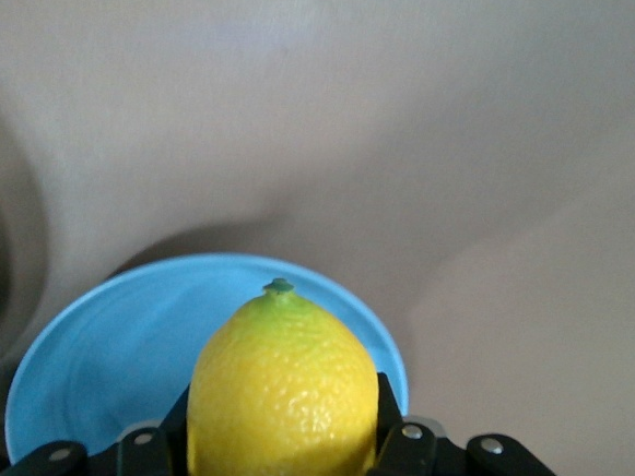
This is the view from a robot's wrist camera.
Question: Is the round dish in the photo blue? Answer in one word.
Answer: Yes

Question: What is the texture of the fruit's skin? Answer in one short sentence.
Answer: The skin is slightly bumpy and dimpled.

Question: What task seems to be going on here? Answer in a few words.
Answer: Moving a lemon with a gripper

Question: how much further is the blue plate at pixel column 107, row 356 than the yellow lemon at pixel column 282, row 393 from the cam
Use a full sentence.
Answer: In this image, the blue plate at pixel column 107, row 356 is behind the yellow lemon at pixel column 282, row 393 by roughly 10.0 cm.

